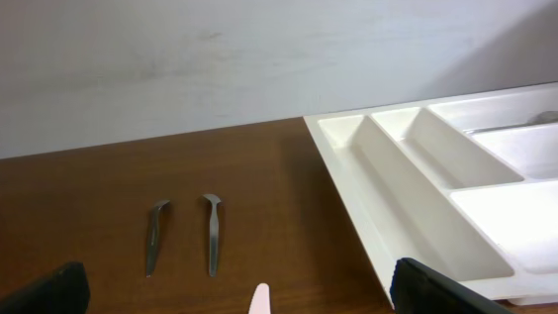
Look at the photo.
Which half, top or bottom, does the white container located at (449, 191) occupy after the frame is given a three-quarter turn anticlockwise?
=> Bottom.
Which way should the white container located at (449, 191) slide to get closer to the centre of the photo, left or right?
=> Left.
